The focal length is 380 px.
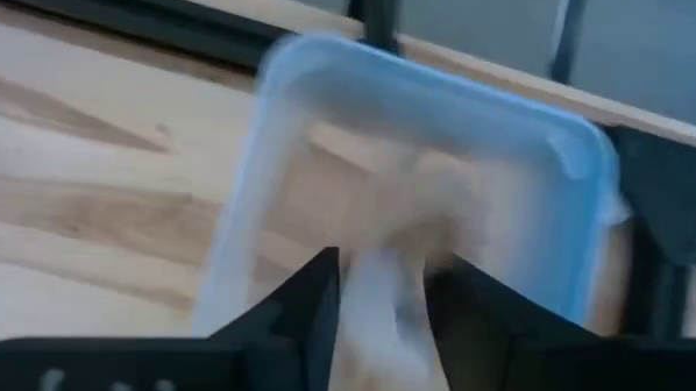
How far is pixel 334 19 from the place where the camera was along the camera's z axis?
188mm

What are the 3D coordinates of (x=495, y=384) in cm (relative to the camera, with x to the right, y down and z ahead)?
(2.5, 3.2, 6.3)

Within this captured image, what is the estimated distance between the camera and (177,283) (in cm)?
17.7

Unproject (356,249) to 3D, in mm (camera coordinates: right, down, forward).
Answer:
(4, 27, 189)

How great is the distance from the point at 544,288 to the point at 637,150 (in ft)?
0.33

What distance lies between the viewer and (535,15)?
0.22 metres

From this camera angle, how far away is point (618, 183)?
0.676ft

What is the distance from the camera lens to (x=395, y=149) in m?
0.20

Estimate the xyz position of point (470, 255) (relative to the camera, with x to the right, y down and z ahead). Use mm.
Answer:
(64, 31, 195)

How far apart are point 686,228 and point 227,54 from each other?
0.27 m

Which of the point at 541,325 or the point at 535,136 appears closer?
the point at 541,325

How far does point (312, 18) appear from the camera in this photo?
18.8cm

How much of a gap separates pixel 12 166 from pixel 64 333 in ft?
0.26

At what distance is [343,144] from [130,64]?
11.1 cm

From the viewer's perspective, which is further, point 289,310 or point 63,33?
point 63,33

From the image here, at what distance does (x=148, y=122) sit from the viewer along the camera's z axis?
0.18 metres

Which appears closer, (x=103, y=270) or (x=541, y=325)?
(x=541, y=325)

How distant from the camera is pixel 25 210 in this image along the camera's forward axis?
17.0 cm

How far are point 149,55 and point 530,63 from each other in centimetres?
20.4

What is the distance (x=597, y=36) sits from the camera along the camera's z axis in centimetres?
22.2

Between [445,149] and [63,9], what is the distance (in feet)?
0.63
